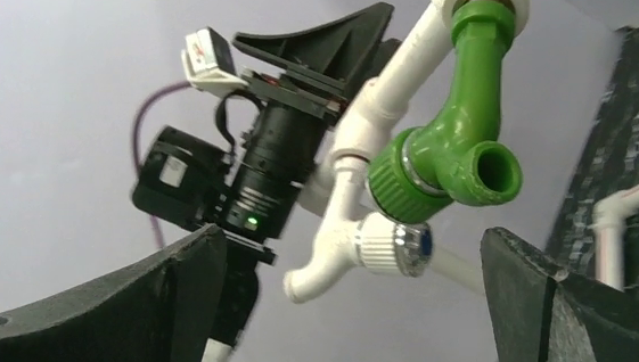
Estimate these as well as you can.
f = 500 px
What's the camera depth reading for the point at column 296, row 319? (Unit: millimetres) approximately 735 mm
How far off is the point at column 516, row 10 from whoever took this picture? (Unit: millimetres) approximately 195 mm
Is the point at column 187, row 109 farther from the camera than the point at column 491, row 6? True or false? true
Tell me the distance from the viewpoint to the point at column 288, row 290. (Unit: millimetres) approximately 296 mm
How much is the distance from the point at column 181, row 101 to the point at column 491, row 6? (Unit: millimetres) approximately 594 mm
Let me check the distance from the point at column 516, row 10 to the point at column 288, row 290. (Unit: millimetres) approximately 196 mm
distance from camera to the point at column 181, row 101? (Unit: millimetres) approximately 726 mm
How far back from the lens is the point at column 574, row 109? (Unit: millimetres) approximately 803 mm
